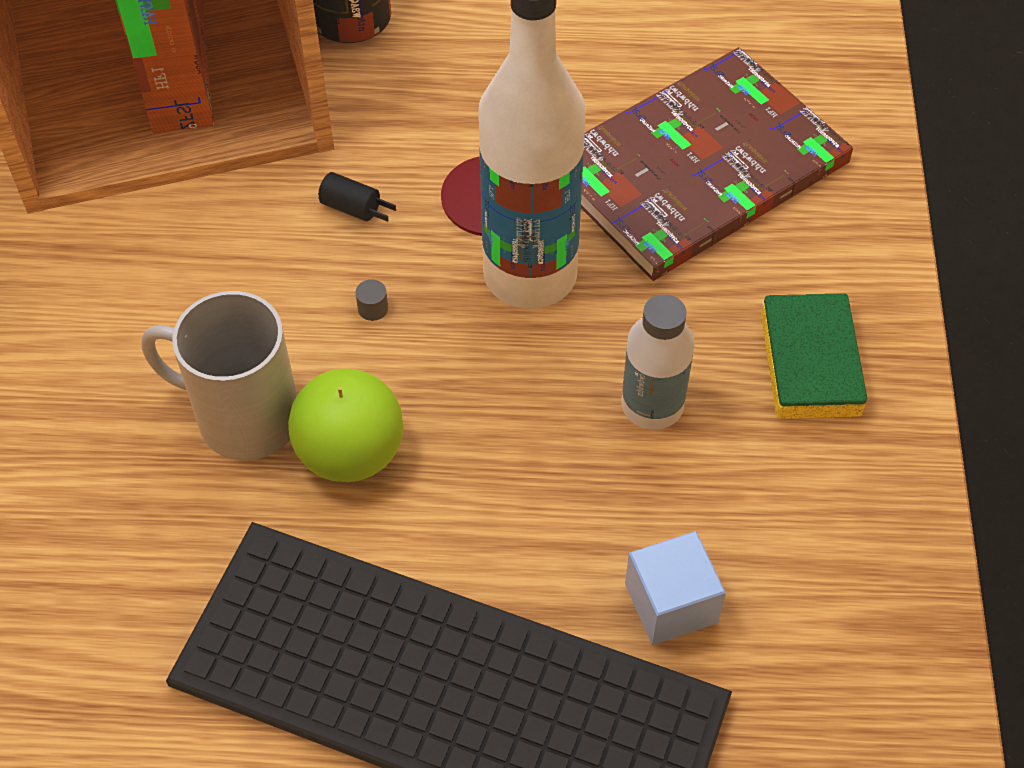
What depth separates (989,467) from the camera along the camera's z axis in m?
2.191

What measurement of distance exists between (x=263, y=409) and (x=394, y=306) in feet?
0.558

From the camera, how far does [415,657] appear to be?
41.28 inches

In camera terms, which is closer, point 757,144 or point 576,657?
point 576,657

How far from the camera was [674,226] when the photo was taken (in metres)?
1.252

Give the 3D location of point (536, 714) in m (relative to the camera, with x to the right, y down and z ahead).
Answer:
(0.016, 0.219, 1.029)

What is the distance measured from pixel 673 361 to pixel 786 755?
0.279 meters

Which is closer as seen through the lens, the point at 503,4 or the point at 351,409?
the point at 351,409

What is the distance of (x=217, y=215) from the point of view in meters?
1.284

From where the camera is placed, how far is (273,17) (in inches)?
54.88

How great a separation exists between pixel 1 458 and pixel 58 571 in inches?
4.32

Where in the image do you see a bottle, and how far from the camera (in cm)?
(658,364), 109.8 cm

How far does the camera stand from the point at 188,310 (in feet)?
3.601

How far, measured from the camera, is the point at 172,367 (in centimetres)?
120.1

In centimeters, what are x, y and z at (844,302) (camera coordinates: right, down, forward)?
(25.8, -6.3, 120.3)

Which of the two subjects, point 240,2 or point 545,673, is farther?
point 240,2

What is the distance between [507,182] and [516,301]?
0.458 ft

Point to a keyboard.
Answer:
(429, 672)

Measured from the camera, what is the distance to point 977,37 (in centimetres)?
266.3
